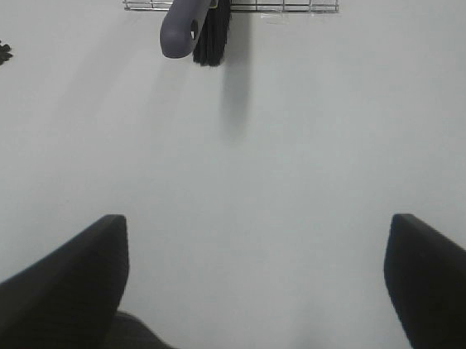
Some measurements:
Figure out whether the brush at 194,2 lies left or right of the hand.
Left

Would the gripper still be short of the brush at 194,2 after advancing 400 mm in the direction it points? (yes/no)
No

